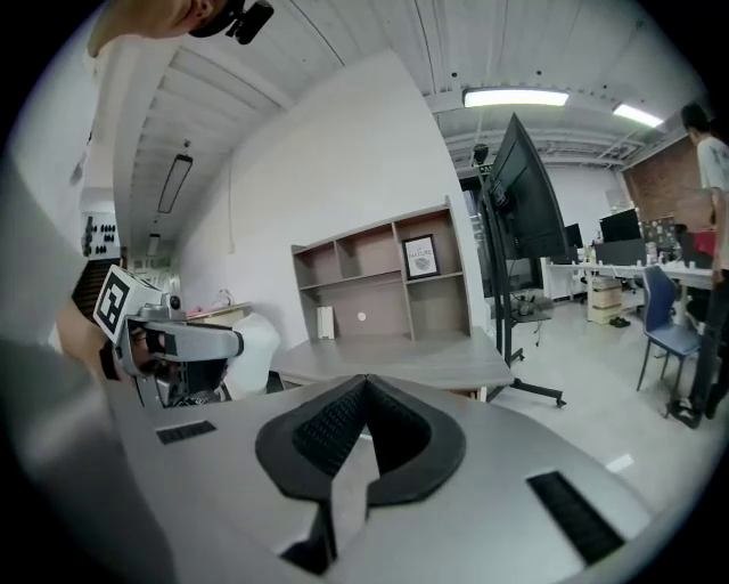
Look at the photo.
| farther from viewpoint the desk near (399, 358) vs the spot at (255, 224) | spot at (255, 224) |
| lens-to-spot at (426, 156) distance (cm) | 74.1 |
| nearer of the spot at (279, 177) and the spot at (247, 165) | spot at (279, 177) |
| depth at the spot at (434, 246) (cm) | 77.5 |
